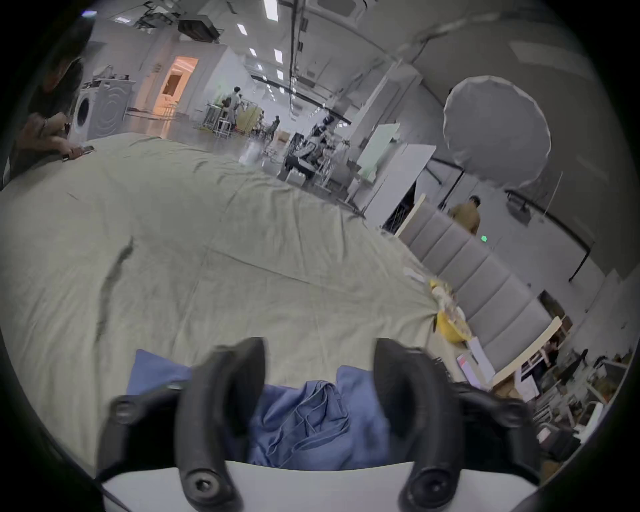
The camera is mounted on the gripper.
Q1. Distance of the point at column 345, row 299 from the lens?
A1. It's about 41.6 cm away.

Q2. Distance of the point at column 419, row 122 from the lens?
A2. It's about 507.1 cm away.

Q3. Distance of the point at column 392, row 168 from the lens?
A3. It's about 323.6 cm away.

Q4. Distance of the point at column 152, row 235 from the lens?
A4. It's about 25.0 cm away.

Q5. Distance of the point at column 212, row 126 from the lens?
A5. It's about 412.0 cm away.

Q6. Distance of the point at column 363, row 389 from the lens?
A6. It's about 24.0 cm away.

